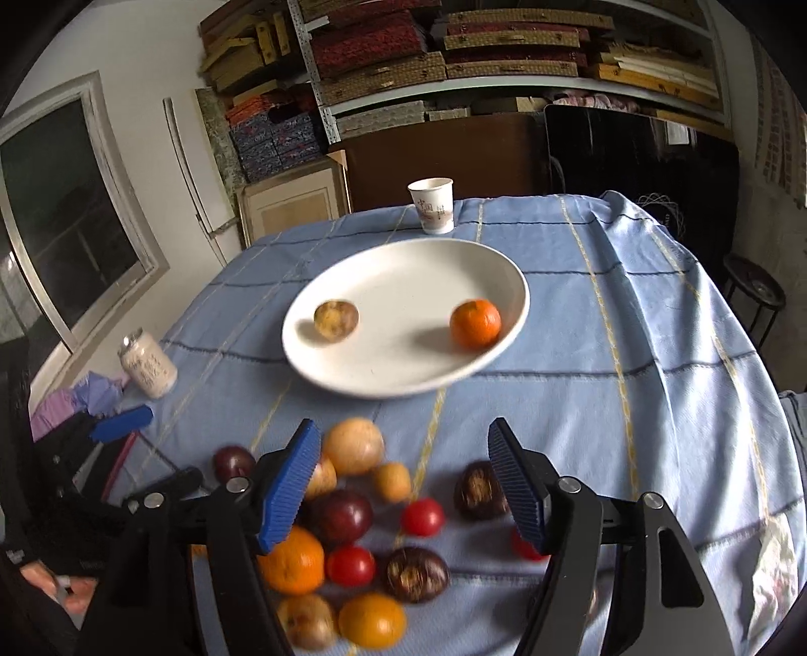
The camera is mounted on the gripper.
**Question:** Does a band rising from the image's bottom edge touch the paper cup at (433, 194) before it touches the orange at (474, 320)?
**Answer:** no

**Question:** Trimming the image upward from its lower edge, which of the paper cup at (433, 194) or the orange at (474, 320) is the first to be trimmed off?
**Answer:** the orange

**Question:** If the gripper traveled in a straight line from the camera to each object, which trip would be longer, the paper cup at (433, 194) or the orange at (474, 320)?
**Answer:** the paper cup

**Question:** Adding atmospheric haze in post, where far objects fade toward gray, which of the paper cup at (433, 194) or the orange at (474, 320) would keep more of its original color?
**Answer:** the orange

